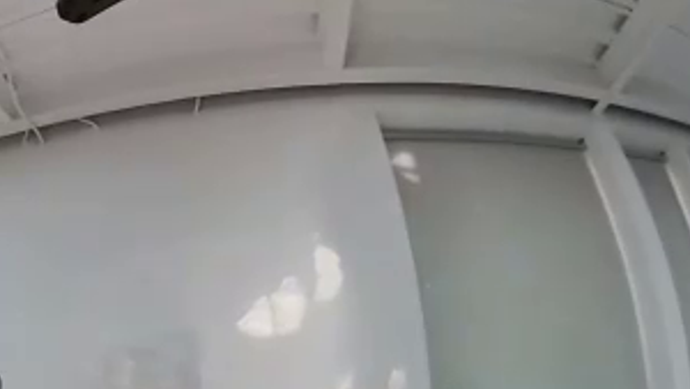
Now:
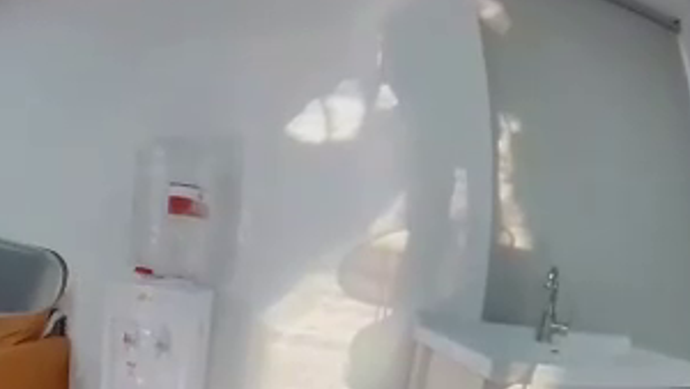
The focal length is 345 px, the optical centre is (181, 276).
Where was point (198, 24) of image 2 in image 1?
[157, 224]
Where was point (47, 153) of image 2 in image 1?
[18, 337]
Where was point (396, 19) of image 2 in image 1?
[330, 212]
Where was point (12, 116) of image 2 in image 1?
out of view
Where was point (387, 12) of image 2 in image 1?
[321, 206]
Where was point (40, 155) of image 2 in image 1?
[11, 339]
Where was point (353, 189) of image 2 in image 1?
[302, 376]
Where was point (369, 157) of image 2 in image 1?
[314, 342]
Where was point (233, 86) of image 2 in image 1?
[189, 285]
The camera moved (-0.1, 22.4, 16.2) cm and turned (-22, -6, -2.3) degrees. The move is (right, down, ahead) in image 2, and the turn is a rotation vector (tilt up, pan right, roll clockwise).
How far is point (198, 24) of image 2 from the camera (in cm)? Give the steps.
Match in image 1: (157, 224)
Lens distortion: too large to triangulate
Estimated depth: about 131.1 cm
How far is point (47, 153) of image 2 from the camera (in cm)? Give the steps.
Match in image 1: (18, 337)
Lens distortion: too large to triangulate
Estimated depth: about 157.1 cm
